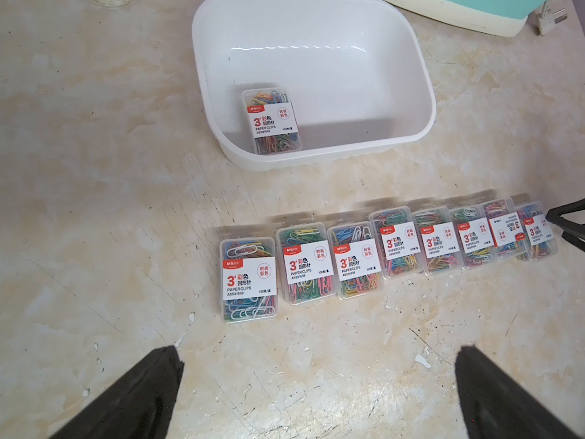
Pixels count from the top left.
How does the arm need to move the fingertips, in the gripper frame, to reach the white storage box near 342,33 (centimetres)? Return JSON. Count right and up and forward as positive.
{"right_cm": 4.0, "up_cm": 9.1, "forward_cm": 35.0}
